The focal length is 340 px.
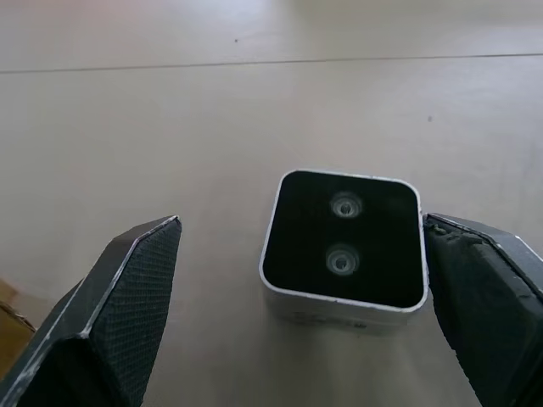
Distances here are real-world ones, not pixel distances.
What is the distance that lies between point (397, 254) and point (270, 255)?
1.36 inches

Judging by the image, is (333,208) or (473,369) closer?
(473,369)

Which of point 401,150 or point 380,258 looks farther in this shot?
point 401,150

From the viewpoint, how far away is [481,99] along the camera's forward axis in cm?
15.8

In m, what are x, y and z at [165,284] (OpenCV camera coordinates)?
(-0.026, 0.021, 0.085)

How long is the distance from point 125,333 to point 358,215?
0.068 meters

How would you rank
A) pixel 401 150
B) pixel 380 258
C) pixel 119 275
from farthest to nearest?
1. pixel 401 150
2. pixel 380 258
3. pixel 119 275

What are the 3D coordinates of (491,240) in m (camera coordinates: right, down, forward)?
(0.047, 0.008, 0.070)

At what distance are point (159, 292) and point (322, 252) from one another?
0.145 ft

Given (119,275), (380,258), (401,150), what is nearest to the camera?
(119,275)

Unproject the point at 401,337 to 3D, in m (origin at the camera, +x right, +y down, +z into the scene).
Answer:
(0.040, 0.040, 0.099)

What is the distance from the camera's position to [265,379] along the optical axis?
0.093 m

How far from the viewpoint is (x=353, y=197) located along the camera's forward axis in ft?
0.341

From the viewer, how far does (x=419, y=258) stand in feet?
0.289

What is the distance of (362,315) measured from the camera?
8.9cm

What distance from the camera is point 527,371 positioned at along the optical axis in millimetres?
58

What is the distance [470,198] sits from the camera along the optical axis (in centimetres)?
12.6

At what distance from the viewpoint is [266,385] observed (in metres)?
0.093

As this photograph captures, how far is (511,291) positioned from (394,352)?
1.79 inches

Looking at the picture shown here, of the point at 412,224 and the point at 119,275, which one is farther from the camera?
the point at 412,224

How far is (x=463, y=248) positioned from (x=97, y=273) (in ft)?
0.260

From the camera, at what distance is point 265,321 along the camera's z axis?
0.101m

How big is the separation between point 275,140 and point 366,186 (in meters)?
0.056
